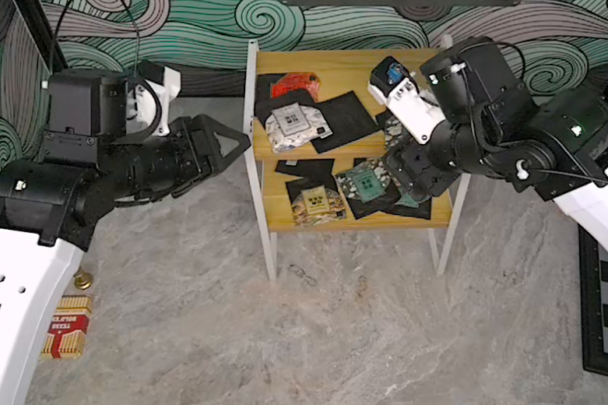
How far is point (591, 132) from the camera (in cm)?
43.9
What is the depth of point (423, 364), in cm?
86.9
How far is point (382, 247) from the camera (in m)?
1.00
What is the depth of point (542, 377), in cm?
85.7
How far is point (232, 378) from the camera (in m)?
0.86
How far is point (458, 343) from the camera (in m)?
0.89
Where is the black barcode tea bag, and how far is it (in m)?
(312, 177), 0.901 m
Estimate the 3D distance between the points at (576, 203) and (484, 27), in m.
0.77
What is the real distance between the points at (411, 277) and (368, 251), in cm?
8.6
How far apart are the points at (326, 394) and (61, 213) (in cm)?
55.6
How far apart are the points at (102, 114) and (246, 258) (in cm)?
53.6
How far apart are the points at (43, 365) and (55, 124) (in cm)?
55.0
